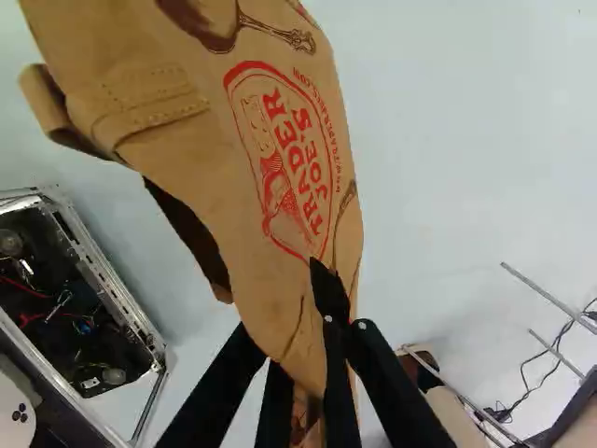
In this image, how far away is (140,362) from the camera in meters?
0.56

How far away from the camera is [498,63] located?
23.79 inches

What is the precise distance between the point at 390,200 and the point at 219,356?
2.087 feet

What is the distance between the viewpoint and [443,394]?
68.7 cm

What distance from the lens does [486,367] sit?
1.01m

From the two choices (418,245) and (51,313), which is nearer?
(51,313)

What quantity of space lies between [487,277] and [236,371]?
1.03 meters

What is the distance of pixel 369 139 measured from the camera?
58.9cm

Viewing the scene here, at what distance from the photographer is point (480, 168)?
690 mm

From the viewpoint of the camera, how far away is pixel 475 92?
24.19 inches

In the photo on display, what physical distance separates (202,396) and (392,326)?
83.4cm

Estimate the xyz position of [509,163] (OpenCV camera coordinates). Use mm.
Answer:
(656, -224, 708)

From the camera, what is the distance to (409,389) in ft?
0.31

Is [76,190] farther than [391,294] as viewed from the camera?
No

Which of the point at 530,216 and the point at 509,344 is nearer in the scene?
the point at 530,216

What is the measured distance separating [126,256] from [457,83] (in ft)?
3.30

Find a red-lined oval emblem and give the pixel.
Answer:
[298, 177]

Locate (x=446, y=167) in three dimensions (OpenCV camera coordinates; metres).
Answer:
(0.417, -0.196, 0.662)
